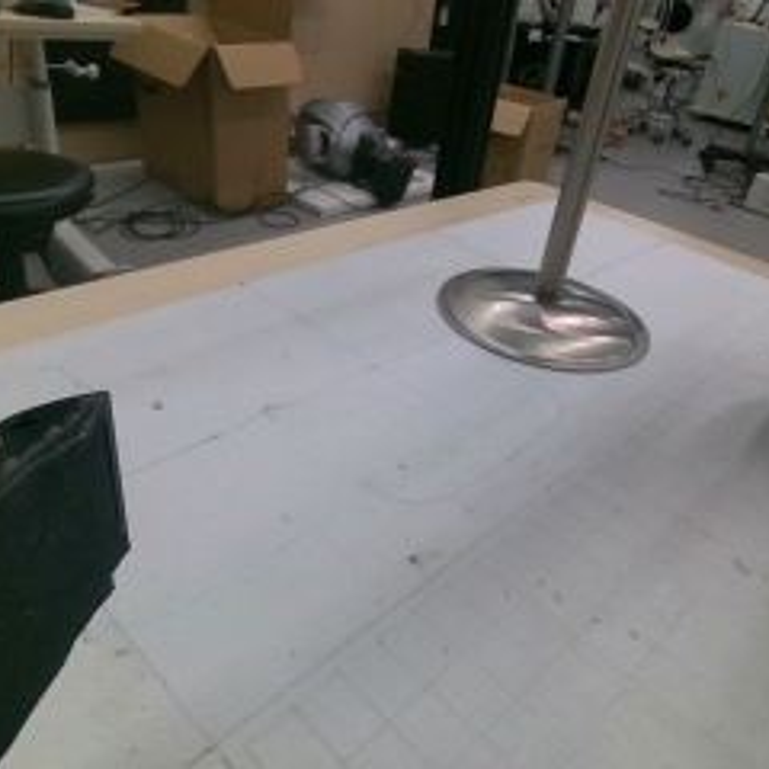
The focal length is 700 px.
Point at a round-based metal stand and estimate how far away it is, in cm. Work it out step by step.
Pixel: (575, 331)
Opposite edges: (439, 297), (645, 344)
Apparent size = sqrt((645 - 439)^2 + (344 - 297)^2) = 211 px
Real size: about 14.5 cm
Distance = focal length * real size / apparent size = 700 * 14.5 / 211 = 48.1 cm
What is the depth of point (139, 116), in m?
2.533
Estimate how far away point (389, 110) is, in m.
3.277
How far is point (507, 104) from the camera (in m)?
2.709
